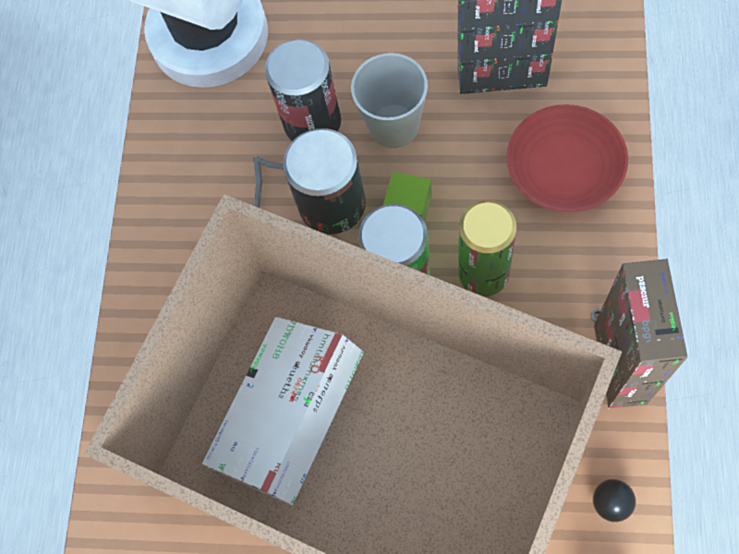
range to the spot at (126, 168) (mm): 1104
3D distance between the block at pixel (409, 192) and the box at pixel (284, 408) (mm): 264
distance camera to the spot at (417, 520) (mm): 943
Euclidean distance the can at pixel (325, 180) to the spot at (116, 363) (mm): 299
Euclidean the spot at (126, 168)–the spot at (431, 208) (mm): 350
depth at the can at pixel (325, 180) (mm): 956
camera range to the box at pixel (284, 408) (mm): 924
